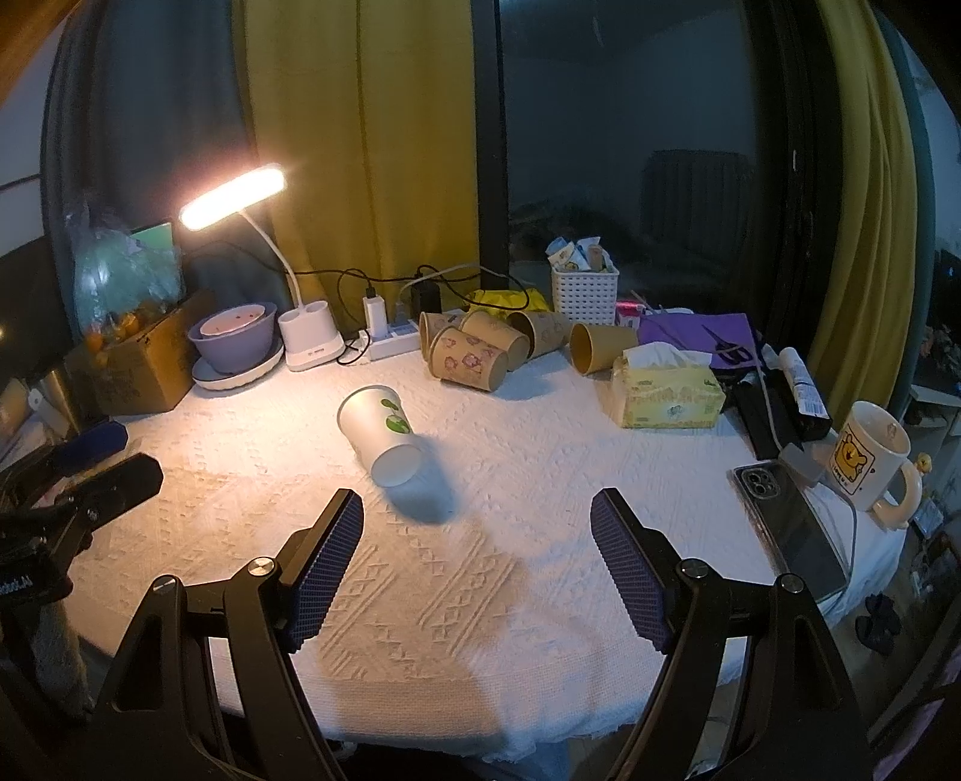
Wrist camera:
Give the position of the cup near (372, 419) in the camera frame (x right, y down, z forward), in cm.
[-9.4, 2.3, 32.7]
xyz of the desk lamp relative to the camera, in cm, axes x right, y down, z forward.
[-27.0, -9.3, 56.5]
